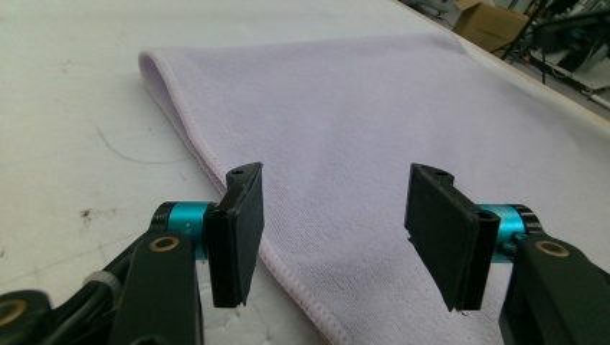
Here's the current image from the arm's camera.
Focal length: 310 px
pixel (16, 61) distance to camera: 7.1 in
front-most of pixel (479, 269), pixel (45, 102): Pixel (479, 269)
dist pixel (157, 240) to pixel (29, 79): 6.8 in
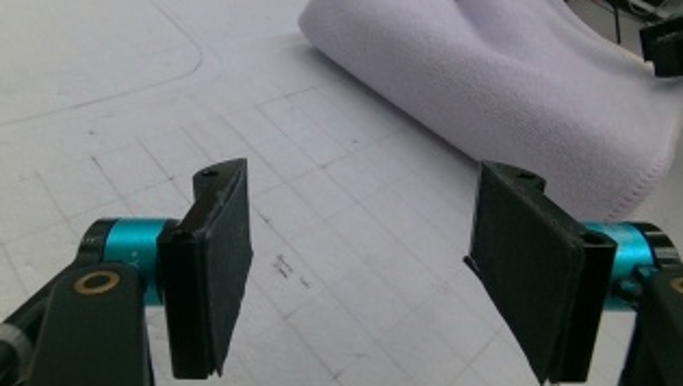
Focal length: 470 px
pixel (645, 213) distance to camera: 9.9 in
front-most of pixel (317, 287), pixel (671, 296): Pixel (671, 296)
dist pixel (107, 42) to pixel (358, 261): 6.7 in
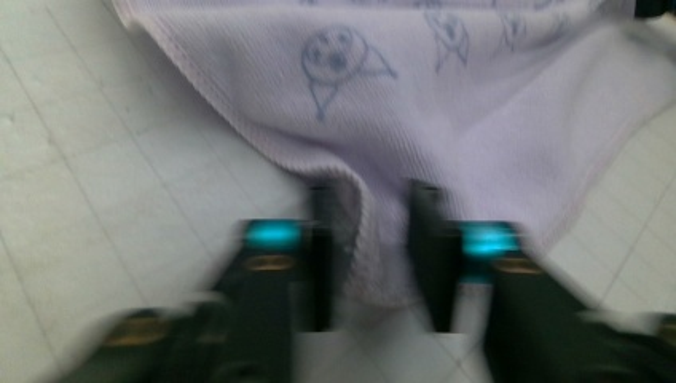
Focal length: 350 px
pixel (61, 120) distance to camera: 4.4 in
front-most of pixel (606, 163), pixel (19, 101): Pixel (19, 101)
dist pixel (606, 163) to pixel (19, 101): 9.7 in
